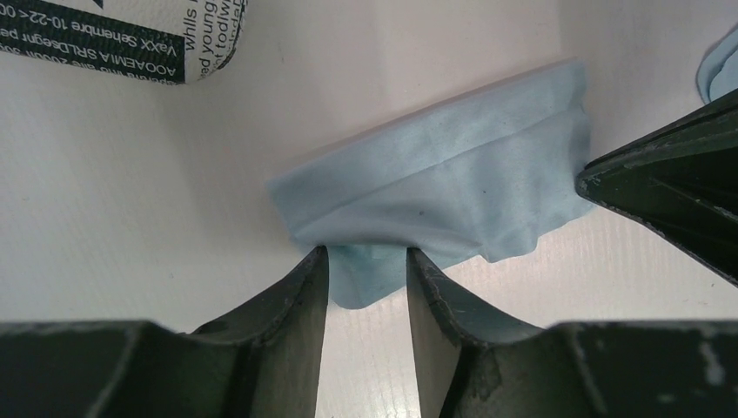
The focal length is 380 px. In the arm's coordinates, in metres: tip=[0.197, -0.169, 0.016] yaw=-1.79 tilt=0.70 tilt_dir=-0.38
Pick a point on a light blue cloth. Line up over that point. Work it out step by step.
Light blue cloth: at (449, 185)
Going straight down, the gripper lands at: (364, 250)
Error right in the picture ≈ 0.035 m
Error up in the picture ≈ 0.027 m
Picture right, in the arm's axes = (cos(yaw), sin(yaw)) = (cos(-1.79), sin(-1.79)) = (-0.217, -0.976)
Picture up, in the arm's axes = (-sin(yaw), cos(yaw)) = (0.976, -0.217)
Move = error right × picture right + error up × picture up = 0.035 × (-0.217, -0.976) + 0.027 × (0.976, -0.217) = (0.019, -0.040) m
New position = tip + move = (0.197, -0.169) + (0.019, -0.040) = (0.216, -0.209) m
Length of the move = √(0.019² + (-0.040)²) = 0.044 m
Lined up already (within 0.02 m)? 0.044 ≥ 0.02, so no
